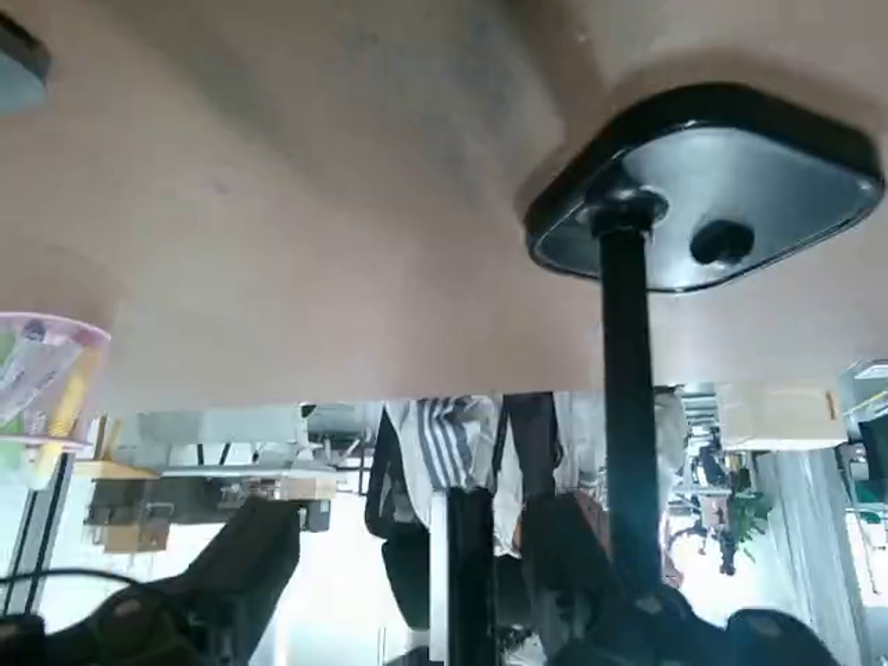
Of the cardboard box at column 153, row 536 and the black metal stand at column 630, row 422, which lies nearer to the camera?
The black metal stand is the nearer one.
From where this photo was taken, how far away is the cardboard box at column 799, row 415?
About 74.8 inches from the camera.
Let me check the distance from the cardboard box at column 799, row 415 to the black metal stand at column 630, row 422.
The distance is about 81.8 inches.
